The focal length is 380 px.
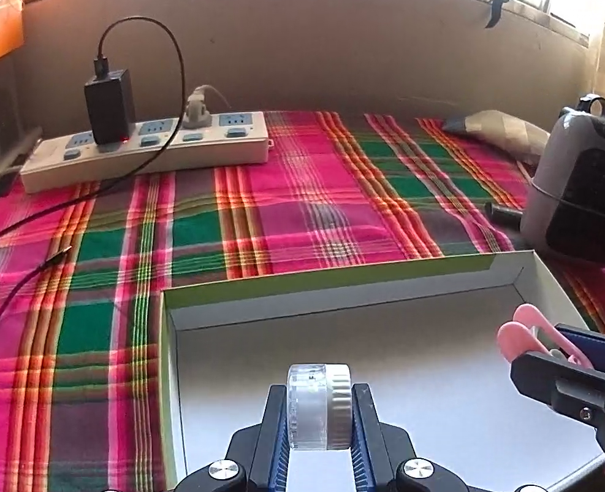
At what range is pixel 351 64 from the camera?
0.493m

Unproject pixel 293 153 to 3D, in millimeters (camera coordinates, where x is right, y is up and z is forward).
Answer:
(-9, 93, 372)

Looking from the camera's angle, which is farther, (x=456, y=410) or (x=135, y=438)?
(x=456, y=410)

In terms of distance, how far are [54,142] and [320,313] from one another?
34.3 centimetres

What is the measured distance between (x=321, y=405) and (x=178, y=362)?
117 millimetres

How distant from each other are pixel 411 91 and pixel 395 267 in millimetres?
423

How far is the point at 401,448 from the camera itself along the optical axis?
0.080 m

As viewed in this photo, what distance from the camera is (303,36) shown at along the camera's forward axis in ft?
1.506

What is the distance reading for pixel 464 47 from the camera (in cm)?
48.3

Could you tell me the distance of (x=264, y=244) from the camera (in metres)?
0.261

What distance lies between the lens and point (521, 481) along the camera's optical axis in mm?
143

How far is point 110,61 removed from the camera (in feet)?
1.377

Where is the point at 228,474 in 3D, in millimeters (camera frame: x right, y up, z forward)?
(-17, -49, 71)

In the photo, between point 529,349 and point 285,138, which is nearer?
point 529,349

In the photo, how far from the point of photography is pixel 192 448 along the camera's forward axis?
0.152 m

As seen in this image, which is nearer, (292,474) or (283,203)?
(292,474)

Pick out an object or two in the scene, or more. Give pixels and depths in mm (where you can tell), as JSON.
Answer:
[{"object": "plaid-covered counter", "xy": [306, 202], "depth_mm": 305}, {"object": "shallow white box", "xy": [532, 276], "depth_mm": 228}, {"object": "power strip", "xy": [146, 153], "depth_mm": 319}, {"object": "small clear-and-silver jar", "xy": [319, 405]}]

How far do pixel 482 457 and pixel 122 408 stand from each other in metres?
0.188
